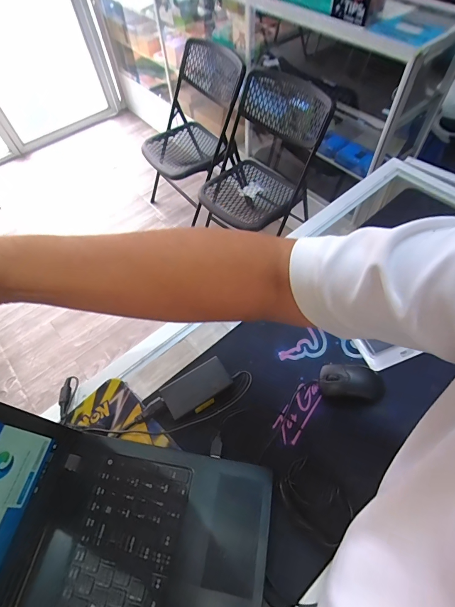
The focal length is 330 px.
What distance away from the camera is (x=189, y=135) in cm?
223.9

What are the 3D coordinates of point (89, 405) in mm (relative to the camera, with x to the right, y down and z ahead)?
(-201, 150, 477)

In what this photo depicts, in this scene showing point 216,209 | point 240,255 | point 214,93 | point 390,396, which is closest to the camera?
point 240,255

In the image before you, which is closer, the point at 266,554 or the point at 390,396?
the point at 266,554

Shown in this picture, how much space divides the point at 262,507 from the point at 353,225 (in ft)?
2.396

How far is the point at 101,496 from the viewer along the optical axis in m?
0.390

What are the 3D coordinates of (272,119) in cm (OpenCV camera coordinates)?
(23.7, -97.7, 173.7)

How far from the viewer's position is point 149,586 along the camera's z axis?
13.55 inches

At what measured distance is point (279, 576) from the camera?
35.8cm

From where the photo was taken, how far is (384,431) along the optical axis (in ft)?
1.445

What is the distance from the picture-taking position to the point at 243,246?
0.969 ft

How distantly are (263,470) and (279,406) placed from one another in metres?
0.095

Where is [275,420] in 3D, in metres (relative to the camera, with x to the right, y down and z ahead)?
(0.067, 0.164, 0.457)

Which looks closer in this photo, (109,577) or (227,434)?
(109,577)

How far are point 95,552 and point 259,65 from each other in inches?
90.53

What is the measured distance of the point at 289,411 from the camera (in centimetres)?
46.0

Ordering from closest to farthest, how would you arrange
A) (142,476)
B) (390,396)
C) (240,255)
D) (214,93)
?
(240,255) → (142,476) → (390,396) → (214,93)

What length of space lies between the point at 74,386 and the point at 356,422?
0.411 m

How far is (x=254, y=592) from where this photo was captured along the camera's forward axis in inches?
13.37

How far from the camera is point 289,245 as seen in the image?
31.8cm

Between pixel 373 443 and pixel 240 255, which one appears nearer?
pixel 240 255

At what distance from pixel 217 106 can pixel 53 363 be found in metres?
1.853

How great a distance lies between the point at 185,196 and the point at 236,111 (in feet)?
1.858
